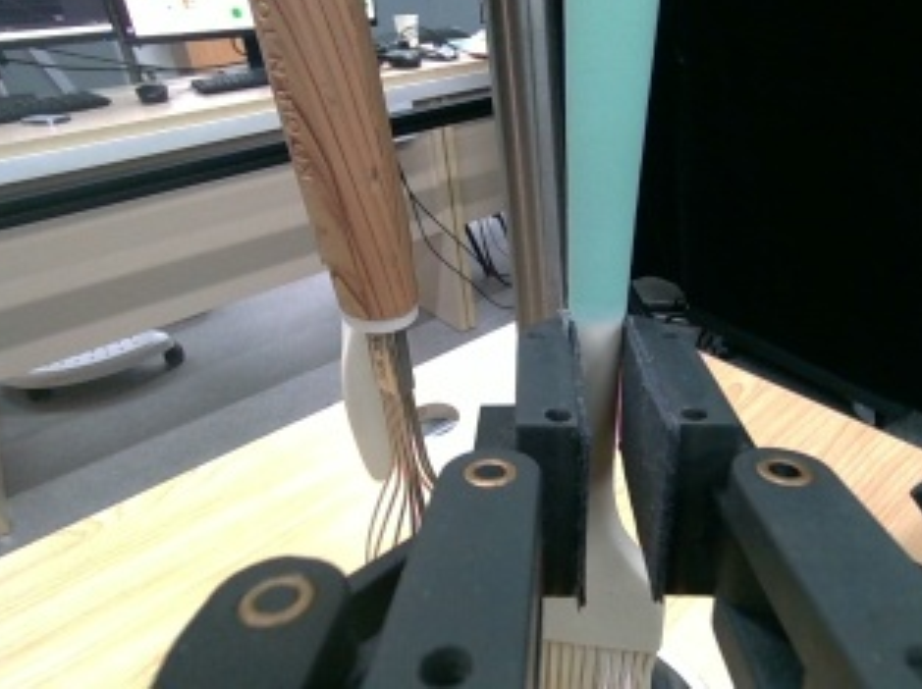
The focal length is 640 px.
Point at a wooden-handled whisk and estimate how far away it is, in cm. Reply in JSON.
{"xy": [316, 39], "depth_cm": 10.3}
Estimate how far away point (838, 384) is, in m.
1.152
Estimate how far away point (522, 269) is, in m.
0.180
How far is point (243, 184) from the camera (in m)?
1.325
